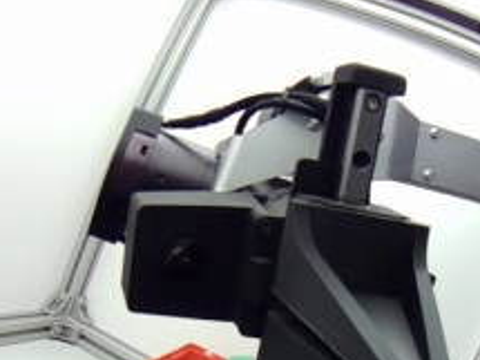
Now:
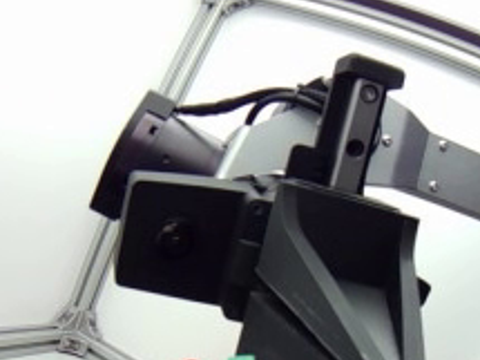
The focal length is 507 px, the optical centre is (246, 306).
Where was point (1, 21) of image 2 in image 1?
out of view
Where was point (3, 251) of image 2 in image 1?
out of view
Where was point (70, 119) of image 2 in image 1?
[63, 100]
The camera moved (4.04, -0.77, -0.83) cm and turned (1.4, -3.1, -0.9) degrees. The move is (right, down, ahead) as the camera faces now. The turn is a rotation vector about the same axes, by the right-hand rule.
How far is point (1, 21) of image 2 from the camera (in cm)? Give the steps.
Match in image 1: out of view, so can't triangulate
Depth by eye: about 50.9 cm
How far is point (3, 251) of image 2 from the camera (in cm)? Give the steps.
Match in image 1: out of view, so can't triangulate
Depth by eye: about 71.5 cm
